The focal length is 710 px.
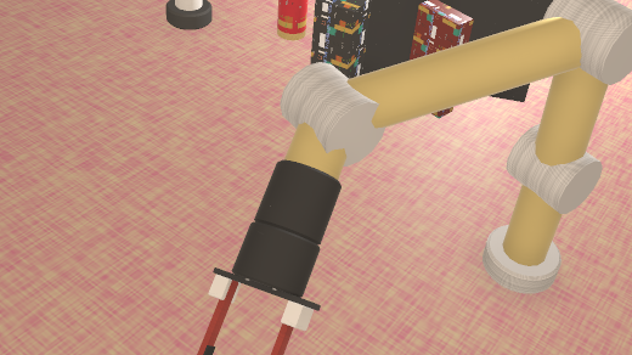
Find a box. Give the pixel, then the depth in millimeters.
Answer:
(340, 29), 1184 millimeters

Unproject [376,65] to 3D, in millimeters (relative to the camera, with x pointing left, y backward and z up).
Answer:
(-115, -1344, 214)

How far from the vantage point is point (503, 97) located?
4.374ft

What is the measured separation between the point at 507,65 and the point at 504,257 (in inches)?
13.27

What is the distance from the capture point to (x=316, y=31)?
1210mm

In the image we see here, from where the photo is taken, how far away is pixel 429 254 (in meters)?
1.015

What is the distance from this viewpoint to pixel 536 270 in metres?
0.956

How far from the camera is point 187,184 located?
1.093 meters

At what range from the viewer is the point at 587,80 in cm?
75.7

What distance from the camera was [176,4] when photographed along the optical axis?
142.7 cm

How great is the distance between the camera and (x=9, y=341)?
2.855 feet

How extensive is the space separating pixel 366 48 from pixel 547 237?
553mm

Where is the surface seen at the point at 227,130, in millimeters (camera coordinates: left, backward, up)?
(145, -1199, 78)
